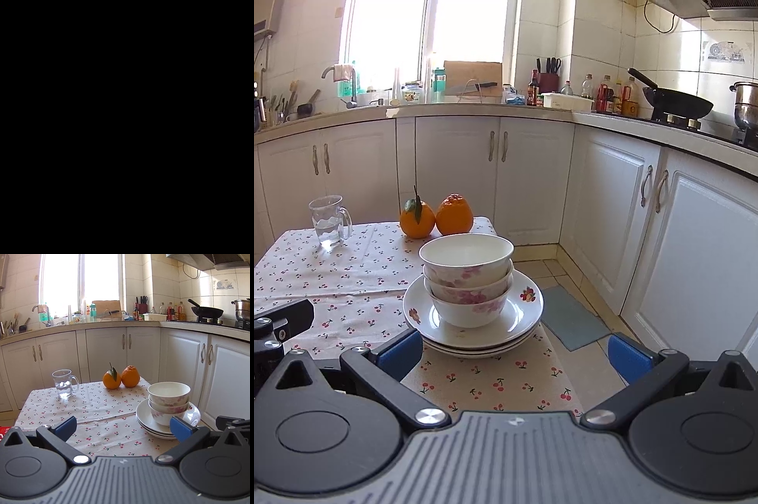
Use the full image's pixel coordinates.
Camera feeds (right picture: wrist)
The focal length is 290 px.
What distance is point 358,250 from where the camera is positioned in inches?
21.36

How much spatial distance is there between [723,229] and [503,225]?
1.06m

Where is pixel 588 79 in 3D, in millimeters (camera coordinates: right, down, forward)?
(448, -974, 1360)

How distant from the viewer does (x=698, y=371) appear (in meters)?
0.07

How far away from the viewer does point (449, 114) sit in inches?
44.20

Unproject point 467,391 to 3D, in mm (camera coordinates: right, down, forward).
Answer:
(-42, 151, 286)

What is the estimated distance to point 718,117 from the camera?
35.64 inches

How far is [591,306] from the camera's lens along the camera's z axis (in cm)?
128.2

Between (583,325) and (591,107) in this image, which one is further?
(591,107)

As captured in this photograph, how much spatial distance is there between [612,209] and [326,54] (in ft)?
6.00

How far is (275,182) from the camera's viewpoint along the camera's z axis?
1043mm

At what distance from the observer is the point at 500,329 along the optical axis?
345 millimetres

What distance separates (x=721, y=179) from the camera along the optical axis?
1.867ft

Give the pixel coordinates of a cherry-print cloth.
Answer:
(344, 279)

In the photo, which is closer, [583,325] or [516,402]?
[516,402]

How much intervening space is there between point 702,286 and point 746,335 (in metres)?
0.20

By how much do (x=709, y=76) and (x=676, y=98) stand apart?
38.9cm

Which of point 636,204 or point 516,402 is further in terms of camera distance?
point 636,204
